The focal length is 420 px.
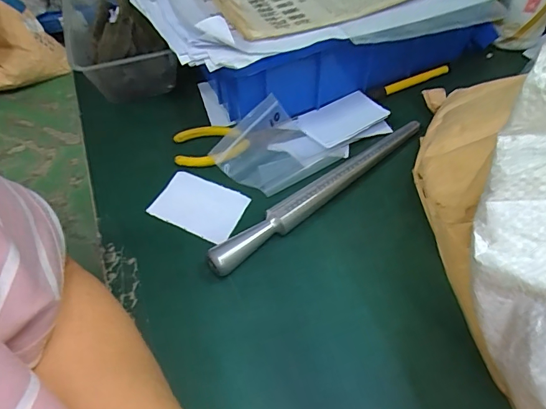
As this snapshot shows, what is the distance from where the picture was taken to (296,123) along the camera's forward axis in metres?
0.41

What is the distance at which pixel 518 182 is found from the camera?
158 millimetres

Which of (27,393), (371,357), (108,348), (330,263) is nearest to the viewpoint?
(27,393)

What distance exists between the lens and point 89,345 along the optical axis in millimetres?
238

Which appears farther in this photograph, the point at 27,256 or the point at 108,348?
the point at 108,348

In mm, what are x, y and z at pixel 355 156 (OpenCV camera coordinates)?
(74, -43, 375)

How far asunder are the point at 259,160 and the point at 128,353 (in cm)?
20.3

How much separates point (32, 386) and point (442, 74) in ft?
1.49

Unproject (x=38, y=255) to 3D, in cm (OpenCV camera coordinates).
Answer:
(-12.3, 2.7, 22.0)

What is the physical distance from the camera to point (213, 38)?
32.2cm

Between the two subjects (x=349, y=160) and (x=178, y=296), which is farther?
(x=349, y=160)

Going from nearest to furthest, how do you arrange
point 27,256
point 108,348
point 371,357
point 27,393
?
point 27,393 < point 27,256 < point 108,348 < point 371,357

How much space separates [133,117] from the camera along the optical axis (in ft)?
1.46

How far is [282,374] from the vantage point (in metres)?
0.28

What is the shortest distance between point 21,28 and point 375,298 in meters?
2.55

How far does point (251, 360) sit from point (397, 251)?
14.2cm

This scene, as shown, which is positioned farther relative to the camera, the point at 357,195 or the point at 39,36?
the point at 39,36

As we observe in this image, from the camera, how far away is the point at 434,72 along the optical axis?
45.0cm

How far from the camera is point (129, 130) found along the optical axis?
435 millimetres

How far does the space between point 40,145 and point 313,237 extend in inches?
65.59

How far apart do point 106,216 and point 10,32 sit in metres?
2.32

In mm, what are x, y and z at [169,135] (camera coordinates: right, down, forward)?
(-104, -69, 420)

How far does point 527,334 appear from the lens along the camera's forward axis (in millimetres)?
153
